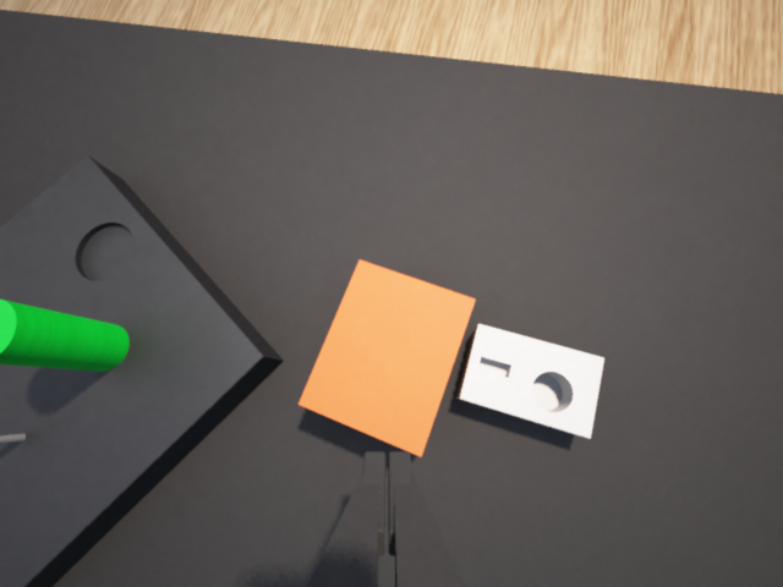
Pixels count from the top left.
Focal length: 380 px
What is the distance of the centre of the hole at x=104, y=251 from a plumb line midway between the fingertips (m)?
about 0.203 m
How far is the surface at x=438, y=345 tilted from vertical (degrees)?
about 90°
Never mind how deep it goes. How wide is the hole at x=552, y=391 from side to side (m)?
about 0.020 m
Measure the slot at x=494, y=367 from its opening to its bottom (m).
about 0.008 m
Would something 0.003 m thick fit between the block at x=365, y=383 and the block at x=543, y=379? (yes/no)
yes
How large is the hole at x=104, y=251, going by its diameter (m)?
about 0.037 m
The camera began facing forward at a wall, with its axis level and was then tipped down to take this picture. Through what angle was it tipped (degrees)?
about 74°
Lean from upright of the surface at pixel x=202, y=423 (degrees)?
about 1°
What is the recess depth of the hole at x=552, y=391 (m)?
about 0.017 m
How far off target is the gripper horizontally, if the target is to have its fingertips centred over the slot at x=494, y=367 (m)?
about 0.061 m
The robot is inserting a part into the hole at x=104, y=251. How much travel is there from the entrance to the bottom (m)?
about 0.004 m
